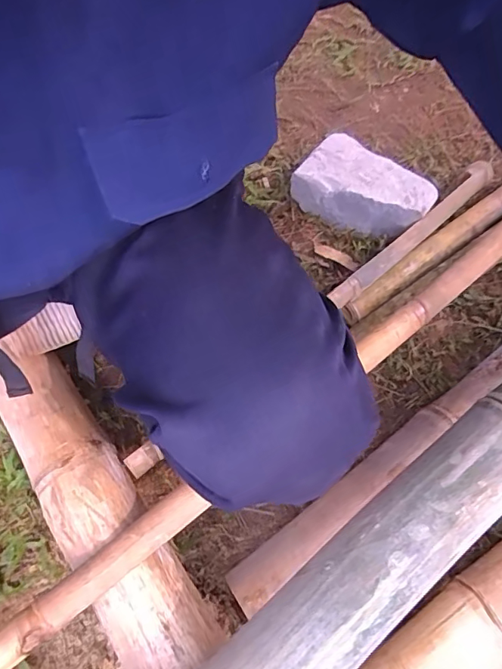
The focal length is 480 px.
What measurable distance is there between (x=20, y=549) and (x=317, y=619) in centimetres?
40.3

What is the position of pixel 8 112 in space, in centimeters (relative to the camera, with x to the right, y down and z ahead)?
(-10.8, -9.9, 21.6)

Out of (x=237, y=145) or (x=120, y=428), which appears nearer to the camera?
(x=237, y=145)

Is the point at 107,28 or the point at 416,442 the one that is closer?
the point at 107,28

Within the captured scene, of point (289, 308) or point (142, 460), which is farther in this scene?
point (142, 460)

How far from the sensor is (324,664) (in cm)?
34.7

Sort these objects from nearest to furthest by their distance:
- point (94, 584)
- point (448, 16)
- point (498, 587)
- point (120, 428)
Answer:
point (448, 16) < point (94, 584) < point (498, 587) < point (120, 428)

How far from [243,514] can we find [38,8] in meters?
0.554

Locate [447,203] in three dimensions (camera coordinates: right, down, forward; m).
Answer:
(0.335, -0.223, 0.823)

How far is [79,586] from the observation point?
16.91 inches

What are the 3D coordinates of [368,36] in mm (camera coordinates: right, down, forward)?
(243, -616, 998)

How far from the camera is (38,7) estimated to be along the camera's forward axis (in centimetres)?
19.5

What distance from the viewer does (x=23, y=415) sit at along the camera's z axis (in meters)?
0.542

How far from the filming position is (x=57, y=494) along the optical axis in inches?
19.35

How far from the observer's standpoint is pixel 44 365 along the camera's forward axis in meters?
0.580

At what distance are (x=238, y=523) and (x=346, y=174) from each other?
52.1cm

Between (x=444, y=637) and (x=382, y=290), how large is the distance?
429 mm

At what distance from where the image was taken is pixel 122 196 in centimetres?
26.6

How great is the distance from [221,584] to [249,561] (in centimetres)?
6.6

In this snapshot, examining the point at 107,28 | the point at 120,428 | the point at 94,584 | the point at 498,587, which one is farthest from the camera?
the point at 120,428

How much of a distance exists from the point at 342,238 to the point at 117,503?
0.525 m

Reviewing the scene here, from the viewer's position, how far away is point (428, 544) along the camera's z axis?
37.7 cm

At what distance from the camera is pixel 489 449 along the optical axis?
408 millimetres
